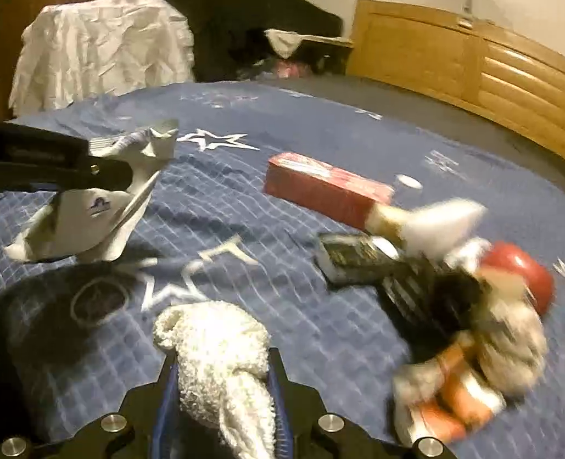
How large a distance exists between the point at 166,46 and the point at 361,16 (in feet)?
4.02

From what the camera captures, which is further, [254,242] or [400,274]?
[254,242]

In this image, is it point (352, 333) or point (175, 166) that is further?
point (175, 166)

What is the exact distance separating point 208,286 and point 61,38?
1.31m

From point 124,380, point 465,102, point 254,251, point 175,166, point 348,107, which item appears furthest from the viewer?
point 465,102

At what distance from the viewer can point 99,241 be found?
17.8 centimetres

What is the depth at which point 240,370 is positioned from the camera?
10.1 cm

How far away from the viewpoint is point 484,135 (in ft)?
3.61

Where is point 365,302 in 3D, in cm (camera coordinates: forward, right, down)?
(24.6, 6.4, 5.3)

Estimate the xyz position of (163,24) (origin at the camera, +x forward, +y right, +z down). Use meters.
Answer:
(1.227, -0.470, -0.929)

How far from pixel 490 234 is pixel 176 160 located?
42.9cm

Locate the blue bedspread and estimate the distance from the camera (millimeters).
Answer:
[333,338], 211 millimeters

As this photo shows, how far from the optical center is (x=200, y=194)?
14.39 inches

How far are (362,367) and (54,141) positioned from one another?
0.21m

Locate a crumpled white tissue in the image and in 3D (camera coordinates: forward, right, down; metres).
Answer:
(229,371), at (0.100, -0.016, 0.045)

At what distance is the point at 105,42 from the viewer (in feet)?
3.56

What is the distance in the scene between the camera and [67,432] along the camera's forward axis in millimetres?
125

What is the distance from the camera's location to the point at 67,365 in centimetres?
15.8

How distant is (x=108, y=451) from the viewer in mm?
57
